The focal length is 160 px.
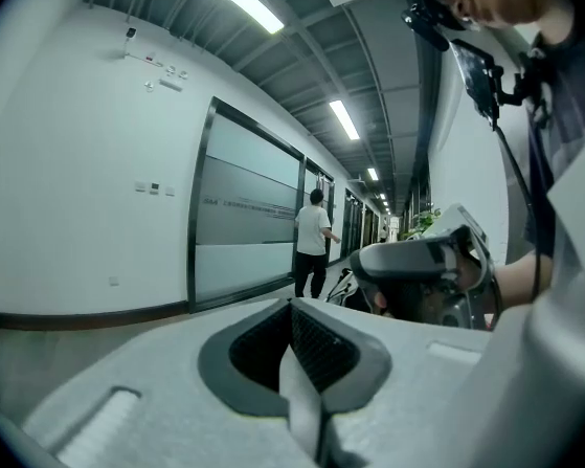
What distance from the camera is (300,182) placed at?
10.361 feet

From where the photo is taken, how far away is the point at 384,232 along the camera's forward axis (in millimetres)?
4265

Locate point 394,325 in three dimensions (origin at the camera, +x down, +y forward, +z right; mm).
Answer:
(46, 66, 50)

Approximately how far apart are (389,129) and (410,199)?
316.6 centimetres

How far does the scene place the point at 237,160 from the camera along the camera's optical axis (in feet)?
6.413

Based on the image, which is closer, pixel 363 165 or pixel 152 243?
pixel 152 243

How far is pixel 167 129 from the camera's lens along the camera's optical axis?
3.811 ft

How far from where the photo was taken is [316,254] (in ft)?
6.364

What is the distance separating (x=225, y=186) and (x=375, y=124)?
3056mm

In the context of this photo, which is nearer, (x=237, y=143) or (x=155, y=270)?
(x=155, y=270)

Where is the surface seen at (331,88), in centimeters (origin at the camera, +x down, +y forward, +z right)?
(-228.8, 190.3, 62.3)

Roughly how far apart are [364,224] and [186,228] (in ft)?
15.389

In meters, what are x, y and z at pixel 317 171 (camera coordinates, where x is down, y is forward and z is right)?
(-1.547, 3.706, 0.623)

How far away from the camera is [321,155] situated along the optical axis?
3.830 meters

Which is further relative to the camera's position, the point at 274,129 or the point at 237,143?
the point at 274,129

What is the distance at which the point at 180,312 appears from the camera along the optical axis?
1.454 meters

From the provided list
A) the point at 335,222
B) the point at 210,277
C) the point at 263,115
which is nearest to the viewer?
the point at 210,277

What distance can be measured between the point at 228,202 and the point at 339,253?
388.0cm

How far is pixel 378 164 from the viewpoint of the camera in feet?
14.201

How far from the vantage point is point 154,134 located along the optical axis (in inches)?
42.07

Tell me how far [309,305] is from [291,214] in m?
2.964

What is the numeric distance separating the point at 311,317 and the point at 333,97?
313.1 centimetres

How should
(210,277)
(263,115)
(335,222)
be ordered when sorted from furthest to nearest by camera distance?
(335,222)
(263,115)
(210,277)
